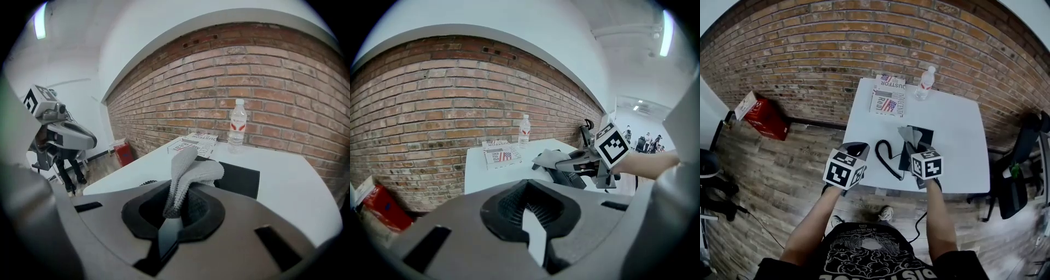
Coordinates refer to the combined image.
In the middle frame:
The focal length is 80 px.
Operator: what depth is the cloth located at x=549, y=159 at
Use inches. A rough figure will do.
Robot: roughly 10in
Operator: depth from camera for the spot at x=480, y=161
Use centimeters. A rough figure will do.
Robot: roughly 36cm
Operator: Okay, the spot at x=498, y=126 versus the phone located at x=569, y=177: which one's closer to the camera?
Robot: the phone located at x=569, y=177
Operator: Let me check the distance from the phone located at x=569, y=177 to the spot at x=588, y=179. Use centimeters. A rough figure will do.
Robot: roughly 16cm
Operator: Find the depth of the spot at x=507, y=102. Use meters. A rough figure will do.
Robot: roughly 0.52m
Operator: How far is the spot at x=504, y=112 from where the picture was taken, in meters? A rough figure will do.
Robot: roughly 0.53m
